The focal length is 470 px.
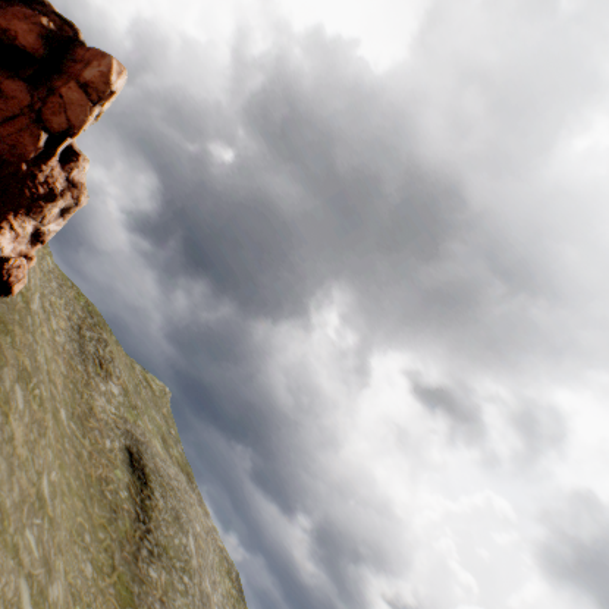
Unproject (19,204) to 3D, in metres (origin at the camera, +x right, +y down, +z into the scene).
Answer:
(-12.74, -4.68, 21.32)

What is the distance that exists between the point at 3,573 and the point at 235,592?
1676 inches

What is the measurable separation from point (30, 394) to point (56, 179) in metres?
10.1

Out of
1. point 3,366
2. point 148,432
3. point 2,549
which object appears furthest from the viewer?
point 148,432

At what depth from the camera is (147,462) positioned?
1586 inches

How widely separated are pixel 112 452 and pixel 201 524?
15.5 m

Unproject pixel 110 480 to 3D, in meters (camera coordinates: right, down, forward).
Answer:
(-12.75, 11.20, 33.66)

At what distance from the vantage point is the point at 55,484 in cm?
2198

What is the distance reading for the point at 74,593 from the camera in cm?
2249

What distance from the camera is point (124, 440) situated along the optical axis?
3944 centimetres

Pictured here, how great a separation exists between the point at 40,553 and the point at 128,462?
1959 cm

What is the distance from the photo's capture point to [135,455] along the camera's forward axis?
39.4 metres

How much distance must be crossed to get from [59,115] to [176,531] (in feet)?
98.1

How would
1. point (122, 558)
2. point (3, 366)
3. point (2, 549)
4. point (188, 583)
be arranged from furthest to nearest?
point (188, 583)
point (122, 558)
point (3, 366)
point (2, 549)

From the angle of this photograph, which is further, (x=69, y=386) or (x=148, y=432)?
(x=148, y=432)

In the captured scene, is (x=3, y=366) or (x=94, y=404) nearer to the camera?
(x=3, y=366)

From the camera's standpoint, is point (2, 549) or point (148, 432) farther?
point (148, 432)

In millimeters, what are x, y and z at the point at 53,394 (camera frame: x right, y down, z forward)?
(-14982, 4982, 29951)

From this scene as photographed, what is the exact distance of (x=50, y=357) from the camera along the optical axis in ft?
105

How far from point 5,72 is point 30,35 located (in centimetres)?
197

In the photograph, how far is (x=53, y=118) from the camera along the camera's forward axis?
2078 cm

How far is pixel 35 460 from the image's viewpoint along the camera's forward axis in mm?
19469

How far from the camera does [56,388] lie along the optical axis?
31321mm
